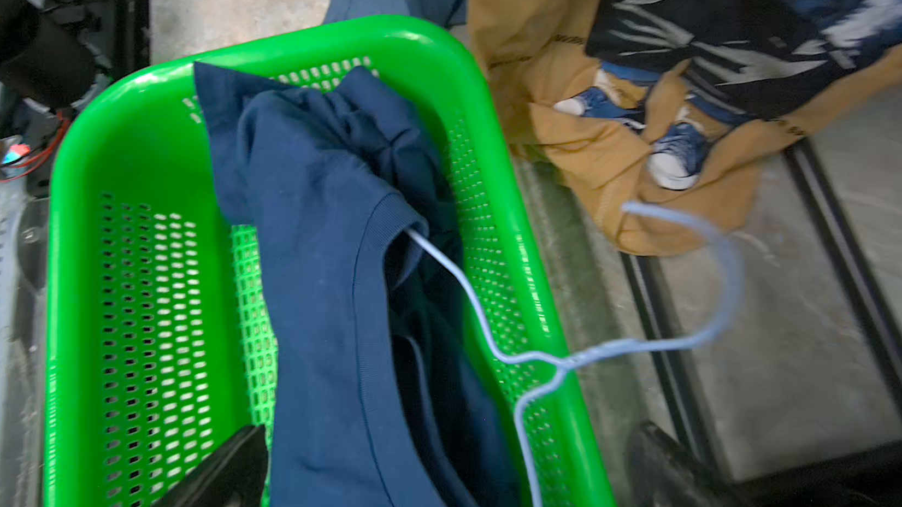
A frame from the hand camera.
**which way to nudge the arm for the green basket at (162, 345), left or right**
left

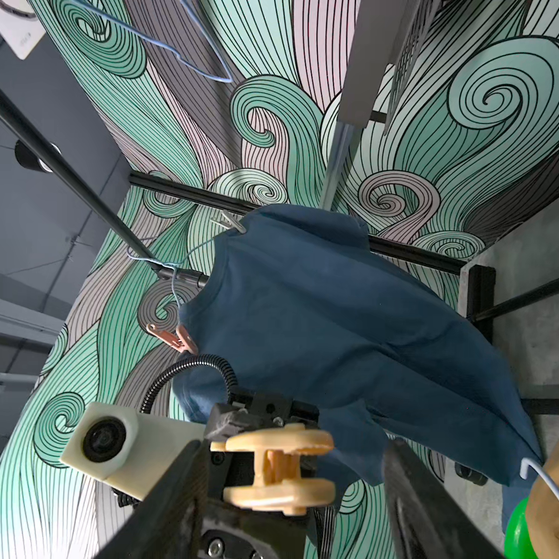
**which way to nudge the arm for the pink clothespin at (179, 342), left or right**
left

